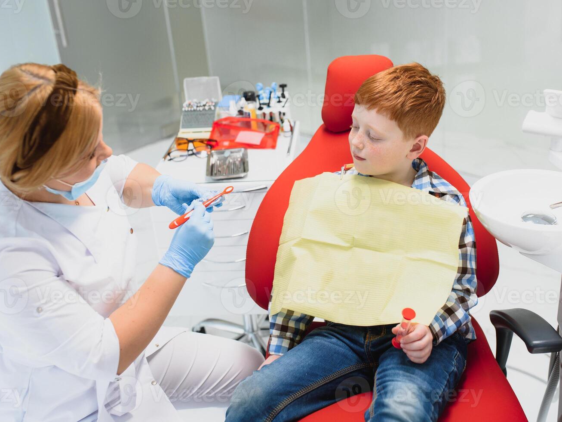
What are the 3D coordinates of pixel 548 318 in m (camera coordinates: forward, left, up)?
(2.14, -1.11, -0.44)

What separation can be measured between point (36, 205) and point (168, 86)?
291 cm

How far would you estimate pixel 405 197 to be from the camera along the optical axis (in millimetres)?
1323

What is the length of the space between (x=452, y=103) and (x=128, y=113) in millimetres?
2181

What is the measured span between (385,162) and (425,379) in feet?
1.73

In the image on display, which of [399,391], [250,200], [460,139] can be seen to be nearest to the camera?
[399,391]

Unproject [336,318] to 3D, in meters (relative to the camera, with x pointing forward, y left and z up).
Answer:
(1.25, -0.14, -0.26)

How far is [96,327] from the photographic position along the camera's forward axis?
3.42 ft

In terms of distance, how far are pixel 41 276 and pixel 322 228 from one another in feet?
2.25

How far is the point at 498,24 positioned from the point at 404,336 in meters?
2.14

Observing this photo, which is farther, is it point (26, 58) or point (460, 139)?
point (460, 139)

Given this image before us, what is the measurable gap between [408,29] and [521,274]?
1.52 meters

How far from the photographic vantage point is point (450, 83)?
9.80 feet

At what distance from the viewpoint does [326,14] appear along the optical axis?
3.37m

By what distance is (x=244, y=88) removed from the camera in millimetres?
3840

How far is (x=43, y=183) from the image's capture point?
3.26 ft

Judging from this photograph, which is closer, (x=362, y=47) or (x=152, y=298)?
(x=152, y=298)

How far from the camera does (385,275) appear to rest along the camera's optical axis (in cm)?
128

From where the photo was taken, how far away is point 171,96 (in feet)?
12.7

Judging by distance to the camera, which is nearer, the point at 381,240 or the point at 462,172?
the point at 381,240

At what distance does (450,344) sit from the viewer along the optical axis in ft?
4.10

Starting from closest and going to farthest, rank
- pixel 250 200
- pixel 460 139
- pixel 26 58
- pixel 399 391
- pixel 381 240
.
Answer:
pixel 399 391
pixel 381 240
pixel 250 200
pixel 26 58
pixel 460 139

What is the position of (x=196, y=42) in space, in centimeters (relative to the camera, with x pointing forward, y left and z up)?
(381, 63, 126)
